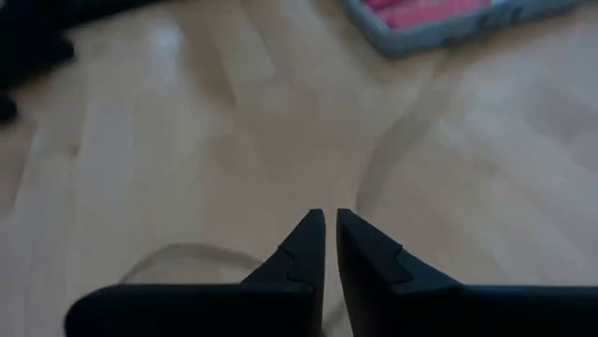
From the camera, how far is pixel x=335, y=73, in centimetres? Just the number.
25.5
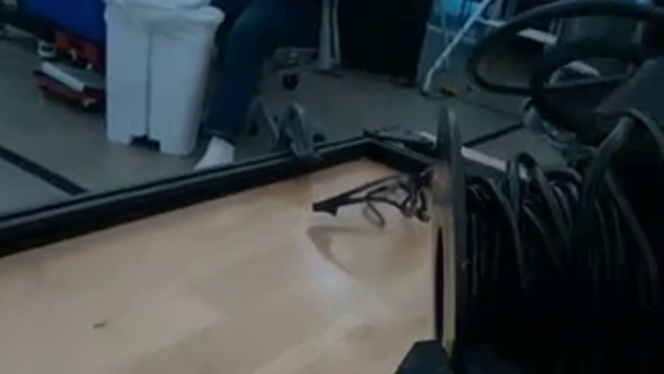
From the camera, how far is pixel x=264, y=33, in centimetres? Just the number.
282.8
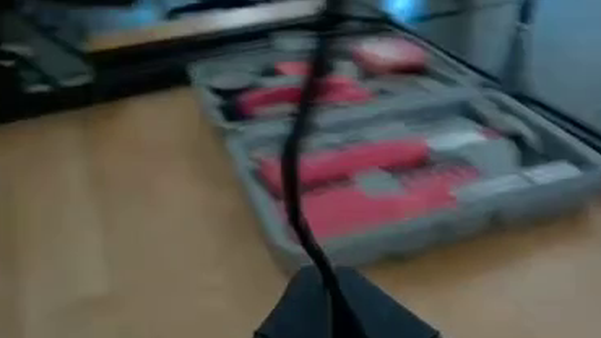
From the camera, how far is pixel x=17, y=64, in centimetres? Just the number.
42.3
